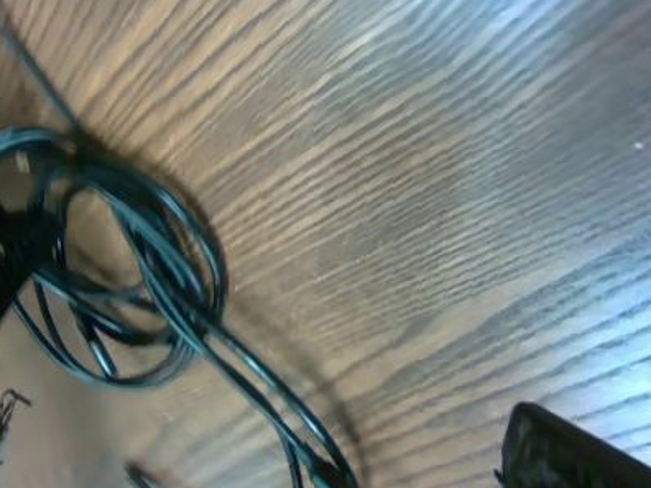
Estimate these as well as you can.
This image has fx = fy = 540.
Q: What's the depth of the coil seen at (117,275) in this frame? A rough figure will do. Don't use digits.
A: Twenty-seven centimetres
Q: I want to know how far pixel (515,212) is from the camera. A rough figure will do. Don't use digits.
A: Eighteen centimetres
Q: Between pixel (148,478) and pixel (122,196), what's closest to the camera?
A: Pixel (122,196)
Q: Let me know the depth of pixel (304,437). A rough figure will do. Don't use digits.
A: Twenty-six centimetres
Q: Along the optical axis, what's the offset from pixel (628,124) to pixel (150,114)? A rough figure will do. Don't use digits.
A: Six centimetres
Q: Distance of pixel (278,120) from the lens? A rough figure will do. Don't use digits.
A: Twenty centimetres
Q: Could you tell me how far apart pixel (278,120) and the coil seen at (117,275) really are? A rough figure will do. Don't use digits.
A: Thirteen centimetres
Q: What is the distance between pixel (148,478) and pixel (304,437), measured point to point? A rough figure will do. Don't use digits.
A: Fourteen centimetres
